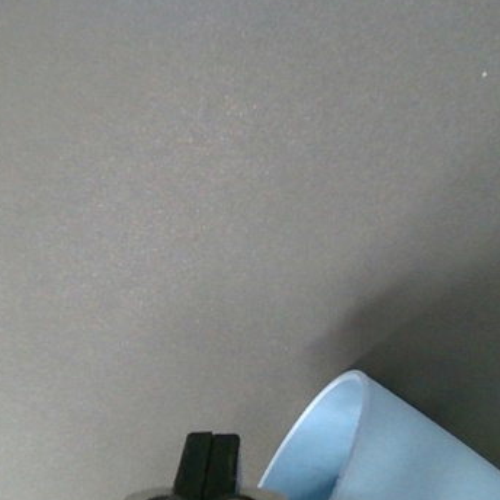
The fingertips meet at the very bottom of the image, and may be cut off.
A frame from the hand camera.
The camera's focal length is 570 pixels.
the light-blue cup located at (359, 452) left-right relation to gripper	right
